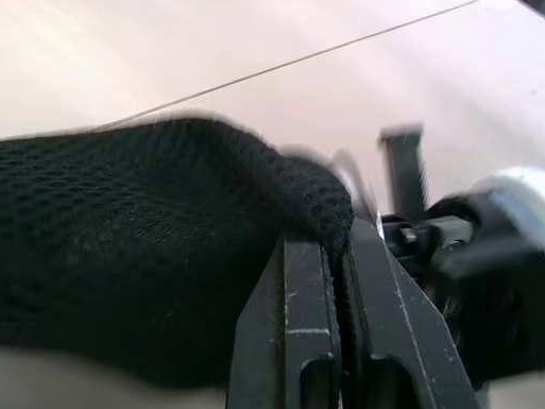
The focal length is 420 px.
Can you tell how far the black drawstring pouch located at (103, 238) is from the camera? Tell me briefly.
It's roughly 0.102 m from the lens.
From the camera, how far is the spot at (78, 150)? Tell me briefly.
Approximately 0.119 m.
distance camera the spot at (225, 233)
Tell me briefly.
Estimated at 0.098 m.
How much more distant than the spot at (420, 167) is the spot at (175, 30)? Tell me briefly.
I'd say 0.100 m.
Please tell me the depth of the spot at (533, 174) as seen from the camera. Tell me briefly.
0.116 m from the camera.
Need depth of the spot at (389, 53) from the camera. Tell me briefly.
The depth is 0.331 m.
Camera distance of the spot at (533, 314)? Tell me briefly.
The depth is 0.103 m.
